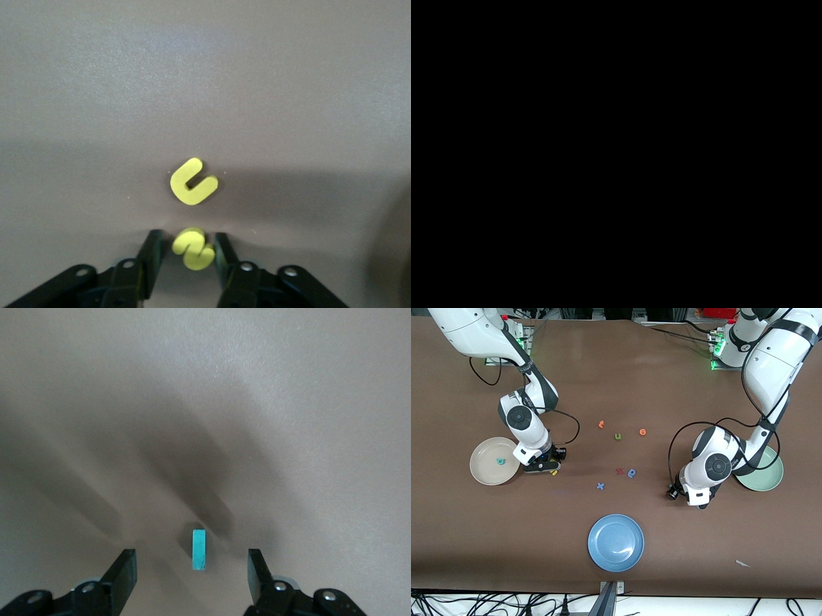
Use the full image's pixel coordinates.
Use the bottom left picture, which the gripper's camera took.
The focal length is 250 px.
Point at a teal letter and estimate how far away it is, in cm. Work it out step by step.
Pixel: (200, 549)
Edge pixels: (198, 529), (198, 570)
Span in pixels = 570 − 529 = 41 px
Physical span ≈ 2.6 cm
Depth = focal length × physical span ÷ span in pixels = 250 × 2.6 ÷ 41 = 15.9 cm
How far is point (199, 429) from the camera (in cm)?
14.9
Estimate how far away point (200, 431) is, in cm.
15.0
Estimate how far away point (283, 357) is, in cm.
13.8
